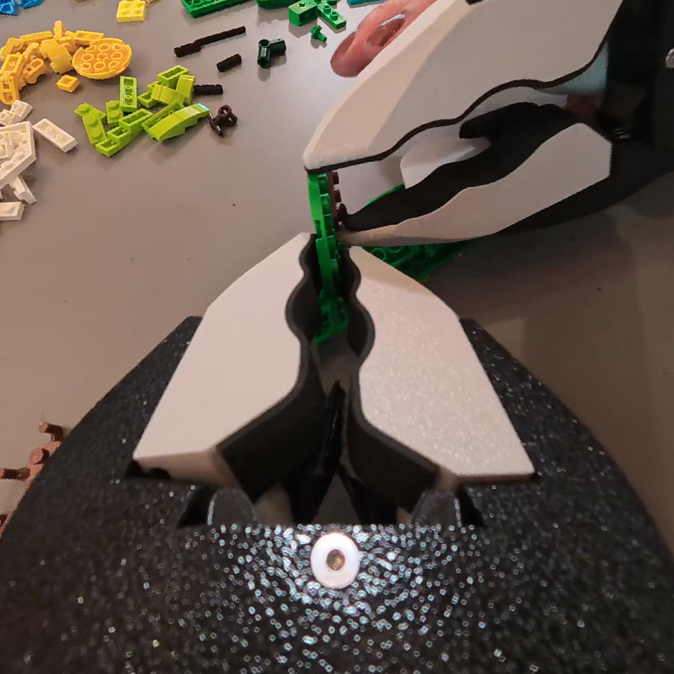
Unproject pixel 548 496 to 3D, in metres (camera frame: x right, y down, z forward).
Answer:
(0.031, 0.023, 0.065)

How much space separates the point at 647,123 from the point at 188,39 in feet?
0.796

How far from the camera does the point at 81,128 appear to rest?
19.6 centimetres

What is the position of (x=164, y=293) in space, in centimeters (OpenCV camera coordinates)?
(-7.3, -2.0, 16.8)

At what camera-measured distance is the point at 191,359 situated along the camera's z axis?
0.274 ft

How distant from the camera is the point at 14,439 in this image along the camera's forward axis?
0.486 feet

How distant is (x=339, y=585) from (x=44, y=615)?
3.5 cm

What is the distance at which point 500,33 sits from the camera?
0.092 metres

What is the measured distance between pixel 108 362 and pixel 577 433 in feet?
0.510

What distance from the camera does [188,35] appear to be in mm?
222

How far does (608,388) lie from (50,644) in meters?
0.175

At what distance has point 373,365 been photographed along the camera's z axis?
0.274ft

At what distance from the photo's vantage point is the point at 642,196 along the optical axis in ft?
0.625

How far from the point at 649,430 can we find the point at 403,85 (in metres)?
0.150

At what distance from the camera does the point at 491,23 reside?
0.090 m

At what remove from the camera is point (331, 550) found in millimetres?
56

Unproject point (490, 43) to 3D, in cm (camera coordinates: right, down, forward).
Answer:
(3.9, -7.5, 9.3)
